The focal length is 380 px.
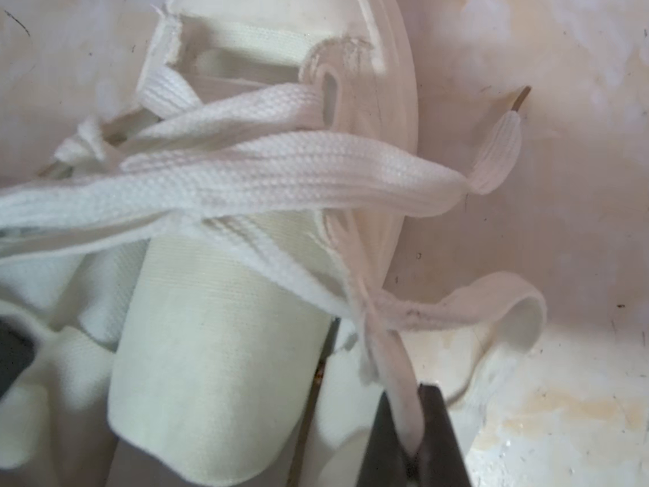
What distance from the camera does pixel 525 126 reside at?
0.519 ft

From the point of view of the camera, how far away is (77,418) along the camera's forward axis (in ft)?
0.512

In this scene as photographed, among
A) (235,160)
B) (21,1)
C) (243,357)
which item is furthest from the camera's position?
(21,1)

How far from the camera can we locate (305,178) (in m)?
0.091

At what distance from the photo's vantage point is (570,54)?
0.151 m

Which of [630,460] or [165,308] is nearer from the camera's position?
[165,308]

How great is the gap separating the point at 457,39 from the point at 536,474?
0.187 metres

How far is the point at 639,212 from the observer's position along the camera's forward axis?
143 millimetres

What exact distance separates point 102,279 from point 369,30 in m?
0.114

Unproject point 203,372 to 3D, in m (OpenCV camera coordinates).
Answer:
(-0.030, 0.031, 0.115)

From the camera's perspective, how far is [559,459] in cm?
15.6

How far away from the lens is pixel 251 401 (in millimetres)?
117

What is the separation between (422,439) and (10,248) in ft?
0.344

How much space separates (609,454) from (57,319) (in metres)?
0.211

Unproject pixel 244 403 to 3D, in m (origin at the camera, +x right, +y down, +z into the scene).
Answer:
(-0.020, 0.040, 0.116)

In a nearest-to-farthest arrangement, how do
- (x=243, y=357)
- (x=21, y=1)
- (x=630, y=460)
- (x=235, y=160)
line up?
(x=235, y=160) → (x=243, y=357) → (x=630, y=460) → (x=21, y=1)

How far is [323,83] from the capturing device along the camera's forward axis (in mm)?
113

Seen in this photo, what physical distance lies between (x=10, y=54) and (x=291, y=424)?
0.252 meters

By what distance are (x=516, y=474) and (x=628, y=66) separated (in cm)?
17.8

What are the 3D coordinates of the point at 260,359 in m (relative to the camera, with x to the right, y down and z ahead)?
(-0.016, 0.029, 0.116)

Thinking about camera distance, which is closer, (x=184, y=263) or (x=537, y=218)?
(x=184, y=263)

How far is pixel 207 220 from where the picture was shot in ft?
0.319

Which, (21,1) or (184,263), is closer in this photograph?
(184,263)
